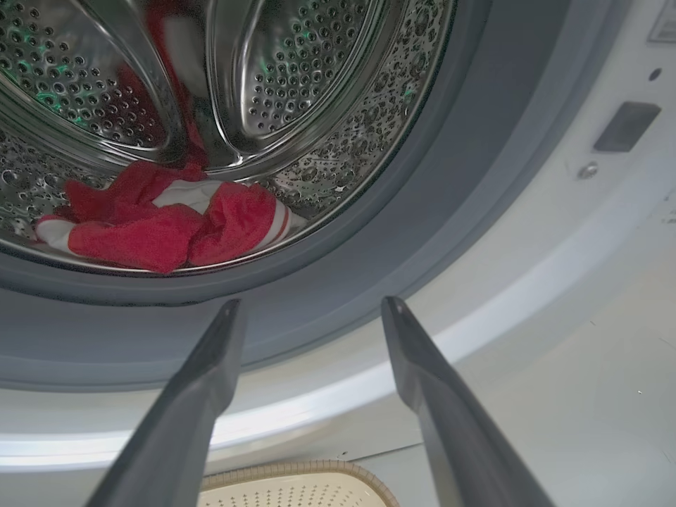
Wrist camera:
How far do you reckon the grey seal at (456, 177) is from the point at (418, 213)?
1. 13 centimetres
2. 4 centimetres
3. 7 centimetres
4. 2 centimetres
4
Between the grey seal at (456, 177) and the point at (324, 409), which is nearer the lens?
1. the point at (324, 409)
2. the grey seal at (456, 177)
2
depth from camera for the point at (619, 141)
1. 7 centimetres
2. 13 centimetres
2
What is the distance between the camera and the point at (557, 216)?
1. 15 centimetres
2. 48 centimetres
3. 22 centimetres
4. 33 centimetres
1
